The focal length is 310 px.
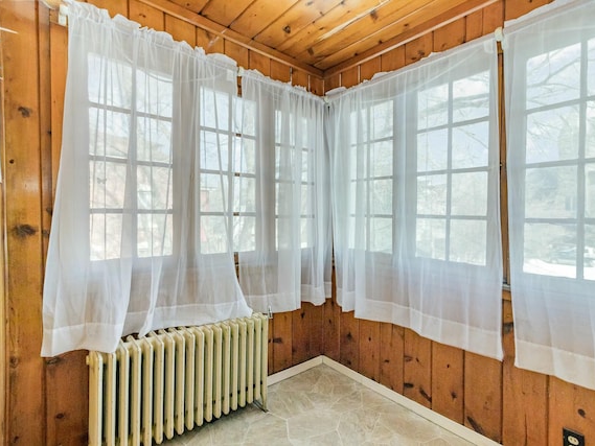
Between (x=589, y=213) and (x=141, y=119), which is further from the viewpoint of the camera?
(x=141, y=119)

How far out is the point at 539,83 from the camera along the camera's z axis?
147 centimetres

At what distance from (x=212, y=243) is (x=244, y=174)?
50 centimetres

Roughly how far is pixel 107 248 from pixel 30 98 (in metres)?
0.78

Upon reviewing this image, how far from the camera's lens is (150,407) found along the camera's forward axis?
5.24ft

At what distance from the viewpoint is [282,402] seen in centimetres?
215

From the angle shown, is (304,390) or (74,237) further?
(304,390)

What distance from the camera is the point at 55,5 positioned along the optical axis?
147 centimetres

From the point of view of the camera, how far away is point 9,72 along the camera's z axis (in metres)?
1.39

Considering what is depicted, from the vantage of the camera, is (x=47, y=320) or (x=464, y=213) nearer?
(x=47, y=320)

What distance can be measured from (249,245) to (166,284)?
1.88ft

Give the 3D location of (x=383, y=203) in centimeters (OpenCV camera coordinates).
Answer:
(60, -14, 214)

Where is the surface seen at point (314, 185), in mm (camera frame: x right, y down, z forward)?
(131, -298, 2428)

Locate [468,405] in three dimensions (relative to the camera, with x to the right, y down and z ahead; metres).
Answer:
(1.01, 1.08, 1.82)

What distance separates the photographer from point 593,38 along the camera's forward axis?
1320 mm

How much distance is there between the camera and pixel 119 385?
156 centimetres

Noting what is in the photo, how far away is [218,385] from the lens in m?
1.83

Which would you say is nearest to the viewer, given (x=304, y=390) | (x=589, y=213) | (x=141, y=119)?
(x=589, y=213)

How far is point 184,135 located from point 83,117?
477mm

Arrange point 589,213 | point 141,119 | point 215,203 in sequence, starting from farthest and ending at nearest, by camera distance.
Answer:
point 215,203 → point 141,119 → point 589,213

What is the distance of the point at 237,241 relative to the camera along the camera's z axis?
2032 millimetres

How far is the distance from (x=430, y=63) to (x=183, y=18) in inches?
59.5

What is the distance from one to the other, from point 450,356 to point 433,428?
46 cm
